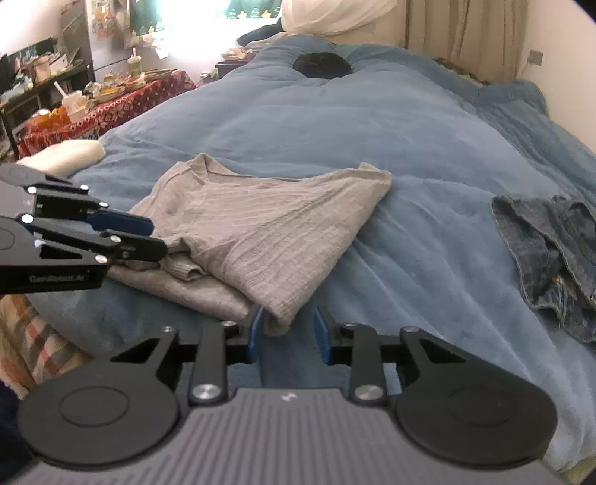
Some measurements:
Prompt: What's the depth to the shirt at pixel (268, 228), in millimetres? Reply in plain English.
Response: The shirt at pixel (268, 228) sits 235 mm from the camera.

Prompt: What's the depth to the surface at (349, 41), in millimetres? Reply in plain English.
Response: The surface at (349, 41) sits 1392 mm from the camera.

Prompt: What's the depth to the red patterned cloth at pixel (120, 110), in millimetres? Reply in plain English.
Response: The red patterned cloth at pixel (120, 110) sits 1117 mm from the camera.

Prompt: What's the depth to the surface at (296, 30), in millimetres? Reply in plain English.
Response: The surface at (296, 30) sits 1429 mm from the camera.

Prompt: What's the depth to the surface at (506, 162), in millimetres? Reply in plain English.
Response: The surface at (506, 162) sits 384 mm from the camera.

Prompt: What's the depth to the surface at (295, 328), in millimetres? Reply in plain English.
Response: The surface at (295, 328) sits 200 mm from the camera.

